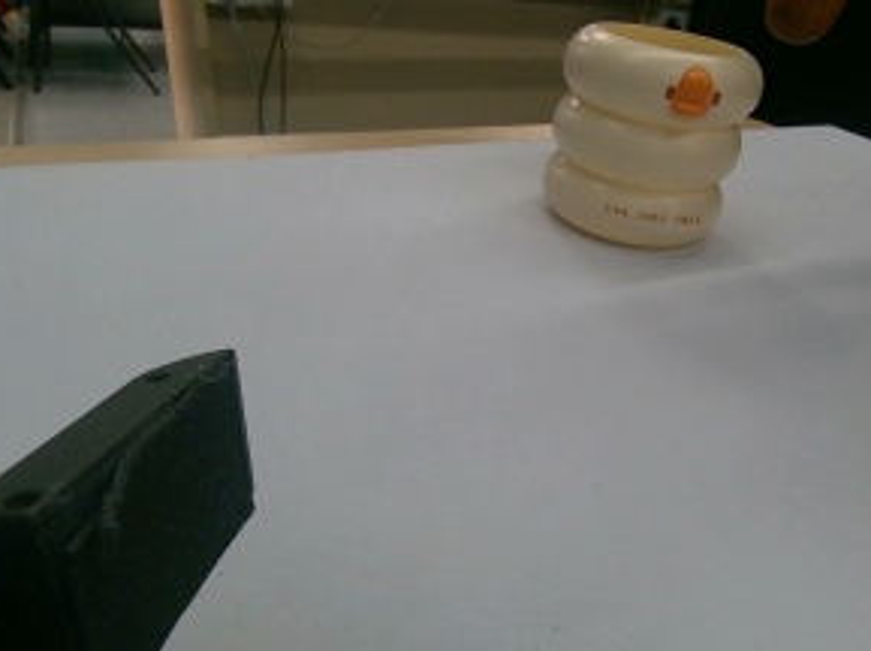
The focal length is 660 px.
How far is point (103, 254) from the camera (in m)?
0.282
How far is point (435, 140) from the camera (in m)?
0.529
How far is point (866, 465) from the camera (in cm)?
23.3
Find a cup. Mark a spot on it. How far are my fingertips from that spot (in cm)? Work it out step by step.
Where the fingertips would meet: pixel (558, 374), depth ≈ 11.2 cm
Cup: pixel (643, 137), depth ≈ 32.4 cm
Ahead = object depth - fingertip depth = 32.4 - 11.2 = 21.2 cm
Right of the fingertips ≈ 6.1 cm
Down from the fingertips ≈ -11.4 cm
Total distance = sqrt(ahead^2 + right^2 + down^2) = sqrt(21.2^2 + 6.1^2 + (-11.4)^2) = 24.8 cm
